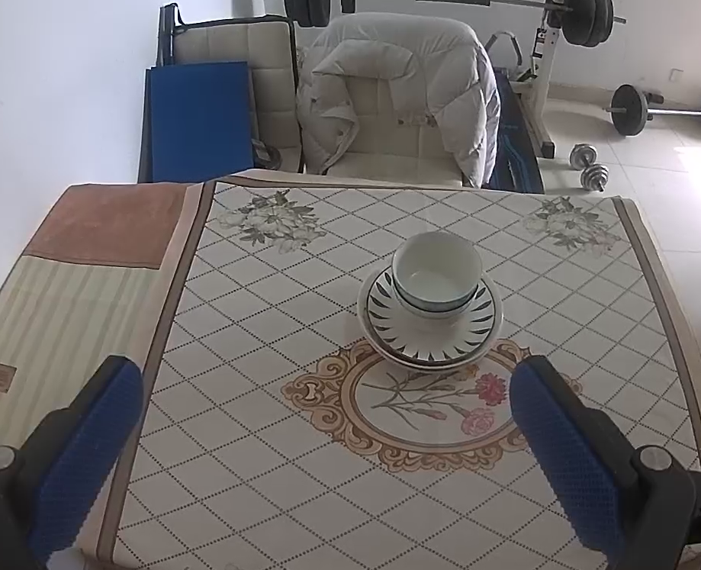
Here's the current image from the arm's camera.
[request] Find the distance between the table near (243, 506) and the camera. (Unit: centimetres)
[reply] Roughly 51.4 cm
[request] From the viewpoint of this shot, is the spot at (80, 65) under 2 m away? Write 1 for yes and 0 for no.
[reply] 1
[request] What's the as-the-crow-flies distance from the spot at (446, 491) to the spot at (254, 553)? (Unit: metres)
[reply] Roughly 0.238 m
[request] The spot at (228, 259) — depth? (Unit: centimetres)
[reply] Roughly 75.5 cm
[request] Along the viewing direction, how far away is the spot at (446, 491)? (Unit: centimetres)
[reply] Roughly 52.6 cm
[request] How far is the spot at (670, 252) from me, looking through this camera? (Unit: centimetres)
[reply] Roughly 168.1 cm
